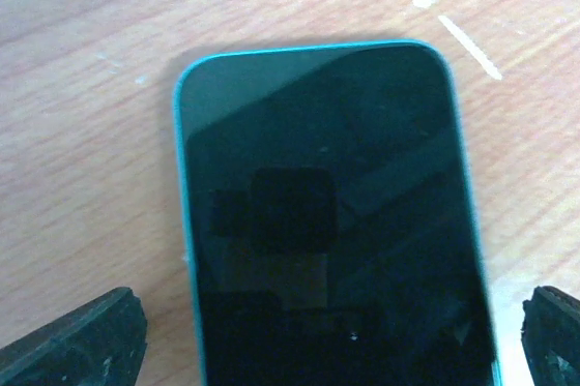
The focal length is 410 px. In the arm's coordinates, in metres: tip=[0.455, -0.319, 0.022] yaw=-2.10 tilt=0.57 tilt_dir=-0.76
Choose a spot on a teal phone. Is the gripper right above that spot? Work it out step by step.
Teal phone: pixel (329, 225)
Spot straight below the gripper: (331, 308)
Offset right in the picture ≈ 0.000 m
Offset up in the picture ≈ 0.021 m
Picture right, in the arm's axes = (cos(yaw), sin(yaw)) = (cos(-2.10), sin(-2.10)) = (-0.505, -0.863)
Picture up, in the arm's axes = (-sin(yaw), cos(yaw)) = (0.863, -0.505)
Move = offset right * picture right + offset up * picture up = 0.000 * (-0.505, -0.863) + 0.021 * (0.863, -0.505) = (0.018, -0.011) m
Target = tip + move = (0.455, -0.319) + (0.018, -0.011) = (0.473, -0.330) m
Distance to move = sqrt(0.018^2 + (-0.011)^2) = 0.021 m
Lined up (within 0.02 m)? 0.021 >= 0.02, so no
